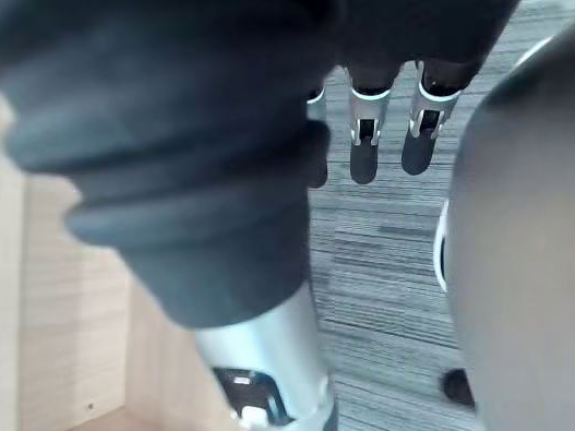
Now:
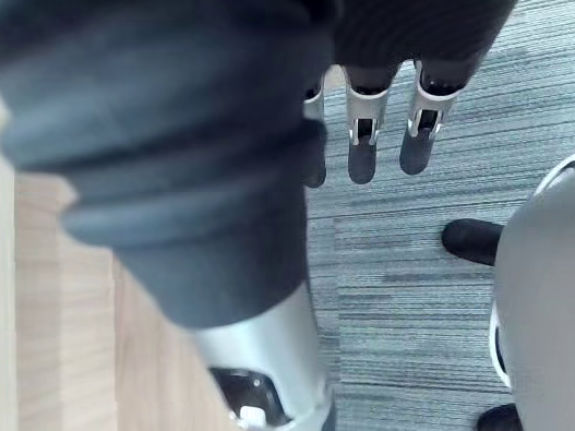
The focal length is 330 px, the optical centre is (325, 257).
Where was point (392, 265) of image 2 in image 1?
[388, 217]
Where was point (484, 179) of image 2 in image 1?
hidden
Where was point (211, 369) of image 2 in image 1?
on the gripper
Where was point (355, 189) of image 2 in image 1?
hidden
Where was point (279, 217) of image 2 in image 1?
on the gripper
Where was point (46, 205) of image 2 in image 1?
hidden
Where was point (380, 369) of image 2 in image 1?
[362, 313]
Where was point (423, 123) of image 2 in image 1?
on the gripper
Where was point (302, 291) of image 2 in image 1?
on the gripper
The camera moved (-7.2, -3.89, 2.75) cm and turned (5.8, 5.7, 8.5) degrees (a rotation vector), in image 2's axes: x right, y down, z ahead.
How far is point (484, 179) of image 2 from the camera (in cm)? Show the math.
Match in image 1: hidden, so can't triangulate
Depth ~ 55.6 cm
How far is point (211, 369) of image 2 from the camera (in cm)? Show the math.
Match in image 1: it moves with the camera, so can't triangulate
Depth ~ 7.2 cm
